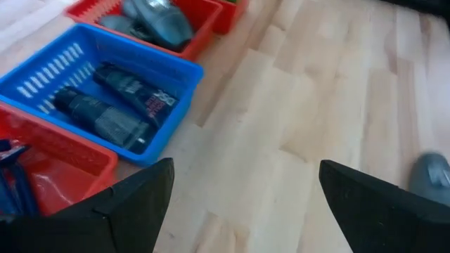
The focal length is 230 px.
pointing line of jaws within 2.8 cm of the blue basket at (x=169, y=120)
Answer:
No
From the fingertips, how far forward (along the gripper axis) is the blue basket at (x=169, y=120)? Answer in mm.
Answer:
86 mm
